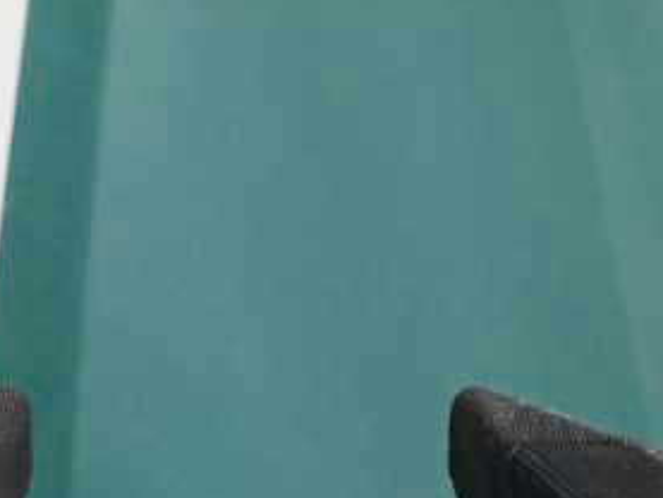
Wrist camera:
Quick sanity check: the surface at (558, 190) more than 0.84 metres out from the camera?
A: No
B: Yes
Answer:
A
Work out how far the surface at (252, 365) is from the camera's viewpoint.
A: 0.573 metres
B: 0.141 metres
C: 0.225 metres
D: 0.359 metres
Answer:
D
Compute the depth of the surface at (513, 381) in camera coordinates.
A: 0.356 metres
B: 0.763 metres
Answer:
A
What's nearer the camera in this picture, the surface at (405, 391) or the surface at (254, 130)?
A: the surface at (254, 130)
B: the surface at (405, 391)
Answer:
B
